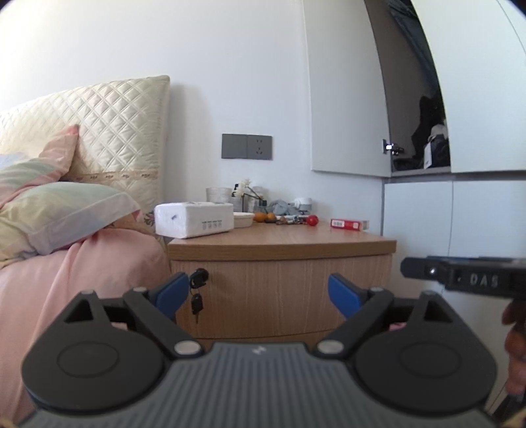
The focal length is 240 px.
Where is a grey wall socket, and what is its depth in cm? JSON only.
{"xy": [243, 147], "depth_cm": 80.7}
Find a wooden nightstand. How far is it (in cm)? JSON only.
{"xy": [283, 244], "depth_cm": 37.8}
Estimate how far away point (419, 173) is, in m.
0.715
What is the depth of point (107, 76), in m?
0.683
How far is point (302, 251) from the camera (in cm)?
38.1
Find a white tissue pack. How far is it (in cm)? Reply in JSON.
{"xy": [194, 219], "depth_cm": 40.3}
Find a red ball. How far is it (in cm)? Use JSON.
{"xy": [312, 220], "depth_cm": 63.3}
